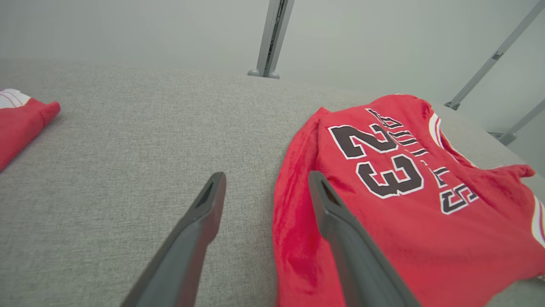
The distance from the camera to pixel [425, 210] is 200mm.
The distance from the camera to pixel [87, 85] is 240mm.
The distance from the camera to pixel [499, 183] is 246mm.
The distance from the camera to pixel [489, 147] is 463mm.
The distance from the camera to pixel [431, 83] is 920mm.
